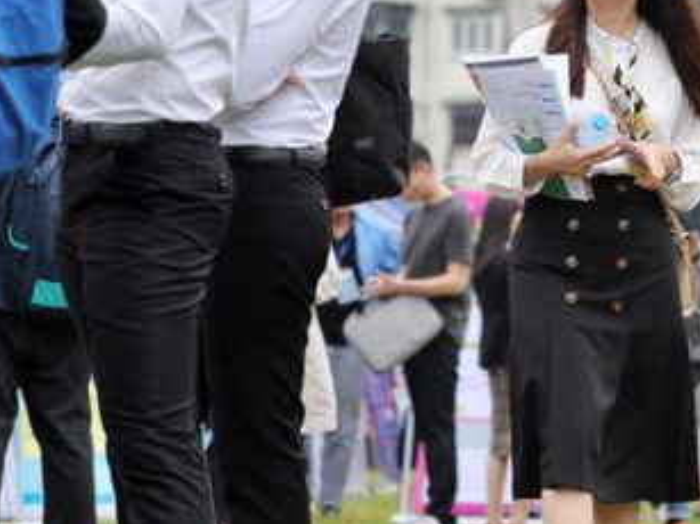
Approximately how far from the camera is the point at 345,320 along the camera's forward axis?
16554 mm

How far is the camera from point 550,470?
7.97 m

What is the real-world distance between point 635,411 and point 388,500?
12.7 meters

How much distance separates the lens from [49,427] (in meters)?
10.3

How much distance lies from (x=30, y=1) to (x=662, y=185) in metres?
3.11

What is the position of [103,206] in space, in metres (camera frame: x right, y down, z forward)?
(-0.47, -0.11, 5.94)

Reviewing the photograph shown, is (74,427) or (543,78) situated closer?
(543,78)

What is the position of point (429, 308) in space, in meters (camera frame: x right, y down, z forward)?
(0.42, 0.24, 16.08)

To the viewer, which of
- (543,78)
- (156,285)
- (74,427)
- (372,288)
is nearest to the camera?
(156,285)

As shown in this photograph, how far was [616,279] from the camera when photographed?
7993mm

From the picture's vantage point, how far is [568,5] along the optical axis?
27.1 ft

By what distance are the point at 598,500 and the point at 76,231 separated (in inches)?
97.1

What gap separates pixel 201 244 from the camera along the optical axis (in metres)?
5.99

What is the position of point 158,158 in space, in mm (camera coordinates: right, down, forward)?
(-367, -199, 5899)

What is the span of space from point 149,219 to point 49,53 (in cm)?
78

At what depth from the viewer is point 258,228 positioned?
6334 mm

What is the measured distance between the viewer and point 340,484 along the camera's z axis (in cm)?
1800

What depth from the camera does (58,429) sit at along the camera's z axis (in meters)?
10.3

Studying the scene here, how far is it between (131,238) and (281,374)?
0.65 meters

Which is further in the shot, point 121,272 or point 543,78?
point 543,78

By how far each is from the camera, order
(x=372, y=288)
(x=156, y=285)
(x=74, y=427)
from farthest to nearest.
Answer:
(x=372, y=288), (x=74, y=427), (x=156, y=285)

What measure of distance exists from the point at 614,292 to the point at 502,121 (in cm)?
53

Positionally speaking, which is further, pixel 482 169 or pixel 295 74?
pixel 482 169
